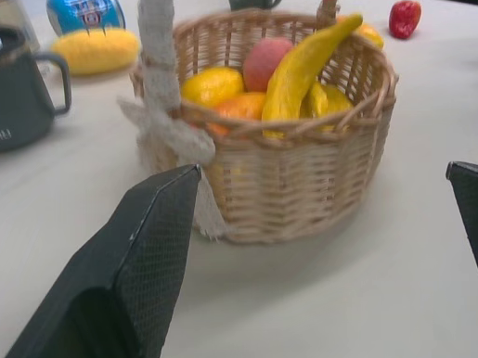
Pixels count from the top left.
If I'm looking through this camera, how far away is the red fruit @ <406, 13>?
Looks like 56.4 cm.
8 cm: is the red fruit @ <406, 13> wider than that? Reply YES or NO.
NO
